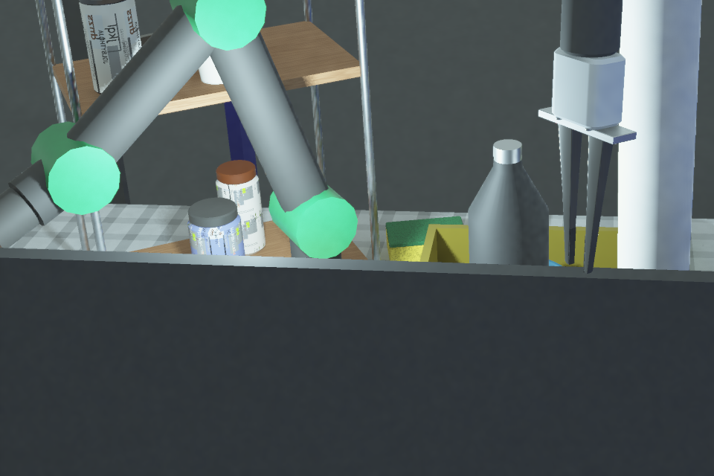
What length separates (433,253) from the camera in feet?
5.399

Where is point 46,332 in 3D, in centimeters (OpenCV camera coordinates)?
(-31.1, 9.4, 124.0)

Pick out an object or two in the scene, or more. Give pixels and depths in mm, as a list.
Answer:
- jar [246,198]: 1726 mm

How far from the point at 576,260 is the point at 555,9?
4235 mm

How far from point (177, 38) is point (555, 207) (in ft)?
8.710

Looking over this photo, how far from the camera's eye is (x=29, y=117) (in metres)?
4.894

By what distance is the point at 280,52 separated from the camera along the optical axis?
163.8cm

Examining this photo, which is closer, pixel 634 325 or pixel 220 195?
pixel 634 325

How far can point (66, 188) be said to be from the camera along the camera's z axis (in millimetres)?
1389

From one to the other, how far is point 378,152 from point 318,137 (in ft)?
8.304

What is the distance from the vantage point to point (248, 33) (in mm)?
1362

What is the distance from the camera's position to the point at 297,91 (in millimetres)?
4958

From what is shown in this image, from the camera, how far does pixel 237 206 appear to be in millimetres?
1728

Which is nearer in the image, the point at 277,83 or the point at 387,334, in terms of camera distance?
the point at 387,334

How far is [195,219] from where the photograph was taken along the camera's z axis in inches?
64.23

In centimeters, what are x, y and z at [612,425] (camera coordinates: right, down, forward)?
(24.0, 17.6, 116.4)

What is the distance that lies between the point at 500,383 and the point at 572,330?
0.090 meters

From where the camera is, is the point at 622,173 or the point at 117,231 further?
the point at 117,231
